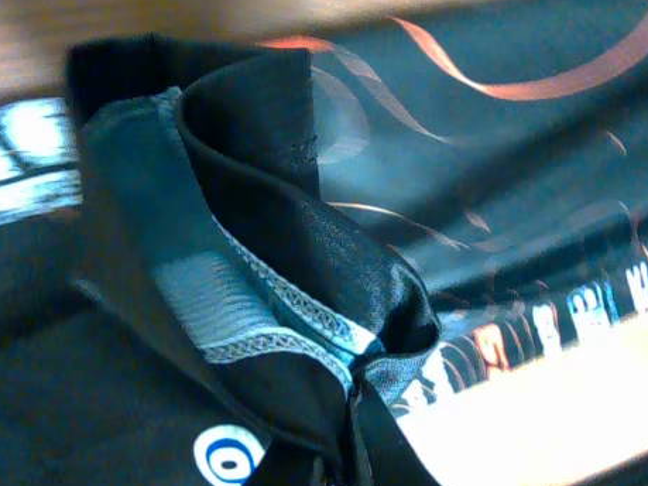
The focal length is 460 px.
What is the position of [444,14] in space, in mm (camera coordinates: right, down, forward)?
(40, -75, 148)

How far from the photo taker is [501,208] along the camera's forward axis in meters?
0.183

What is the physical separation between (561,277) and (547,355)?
51 mm

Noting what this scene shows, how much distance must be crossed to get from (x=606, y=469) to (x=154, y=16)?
1.255 feet

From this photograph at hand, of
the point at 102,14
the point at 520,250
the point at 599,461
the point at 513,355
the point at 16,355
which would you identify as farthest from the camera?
the point at 599,461

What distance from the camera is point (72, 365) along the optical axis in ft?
0.531

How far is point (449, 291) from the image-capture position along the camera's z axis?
19.5 cm

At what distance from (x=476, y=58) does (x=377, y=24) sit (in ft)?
0.121

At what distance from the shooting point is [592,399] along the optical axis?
0.898 feet

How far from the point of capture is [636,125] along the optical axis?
0.609 ft

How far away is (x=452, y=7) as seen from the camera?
149 millimetres

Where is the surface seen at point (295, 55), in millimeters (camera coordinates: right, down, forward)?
(-8, -56, 136)

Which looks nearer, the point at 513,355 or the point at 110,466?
the point at 110,466

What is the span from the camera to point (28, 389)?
0.164 metres

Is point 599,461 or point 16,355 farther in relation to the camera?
point 599,461

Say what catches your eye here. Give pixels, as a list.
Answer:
- clothes (307,240)

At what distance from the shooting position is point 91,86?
0.431 ft

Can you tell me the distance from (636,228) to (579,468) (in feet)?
0.607
